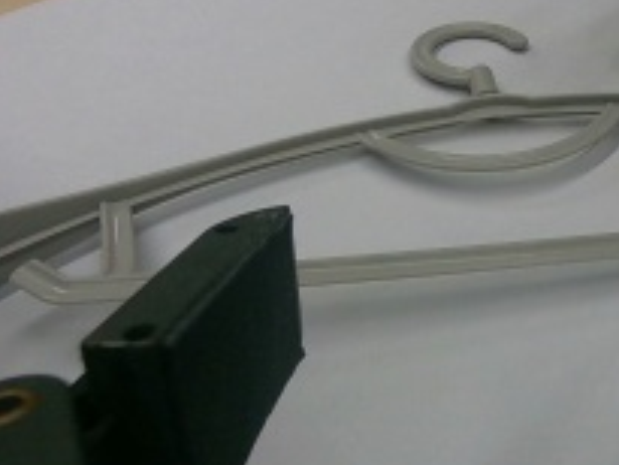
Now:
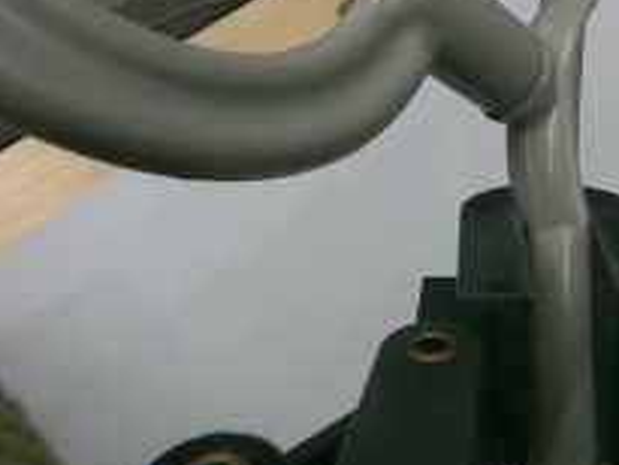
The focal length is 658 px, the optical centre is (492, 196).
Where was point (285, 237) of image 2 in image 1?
[151, 62]
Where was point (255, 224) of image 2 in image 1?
[123, 52]
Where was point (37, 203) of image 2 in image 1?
out of view
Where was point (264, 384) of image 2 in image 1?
[74, 172]
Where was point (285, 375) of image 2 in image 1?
[102, 166]
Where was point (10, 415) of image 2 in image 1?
out of view
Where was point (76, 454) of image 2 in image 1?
out of view
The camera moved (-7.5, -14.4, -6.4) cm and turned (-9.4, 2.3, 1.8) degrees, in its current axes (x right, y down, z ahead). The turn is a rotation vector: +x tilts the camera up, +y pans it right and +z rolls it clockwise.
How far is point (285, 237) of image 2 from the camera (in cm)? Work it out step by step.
Match in image 1: (151, 62)
Lens distortion: small
Without the rotation = (151, 62) rotated by (9.4, -2.3, -1.8) degrees = (93, -48)
Parallax in y = -48 - 237 = -285 px
Pixels from centre = -48 - 196 = -244 px
Depth = (focal length * move down - pixels from centre * move ahead) / parallax = (658 * (-14.4) - (-244) * (-6.4)) / (-285) = (-9475.2 - 1561.6) / (-285) = -11036.8 / (-285) = 38.7 cm
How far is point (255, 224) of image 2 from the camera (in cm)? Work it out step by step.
Match in image 1: (123, 52)
Lens distortion: small
Without the rotation = (123, 52) rotated by (9.4, -2.3, -1.8) degrees = (61, -58)
Parallax in y = -58 - 224 = -282 px
Pixels from centre = -58 - 196 = -254 px
Depth = (focal length * move down - pixels from centre * move ahead) / parallax = (658 * (-14.4) - (-254) * (-6.4)) / (-282) = (-9475.2 - 1625.6) / (-282) = -11100.8 / (-282) = 39.4 cm
